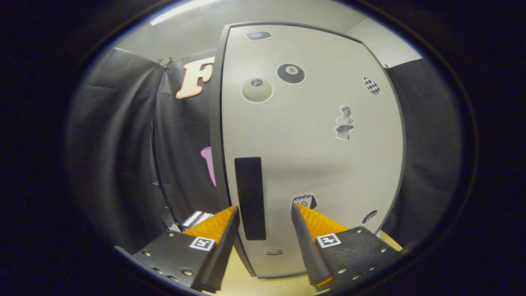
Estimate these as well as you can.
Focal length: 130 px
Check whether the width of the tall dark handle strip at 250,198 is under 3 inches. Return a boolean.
True
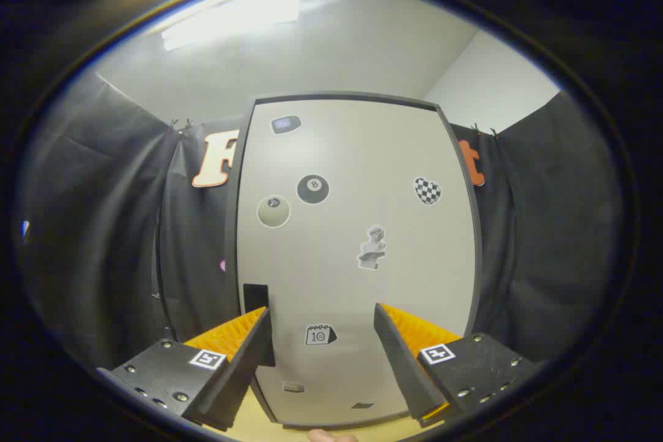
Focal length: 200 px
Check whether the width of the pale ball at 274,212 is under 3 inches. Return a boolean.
True
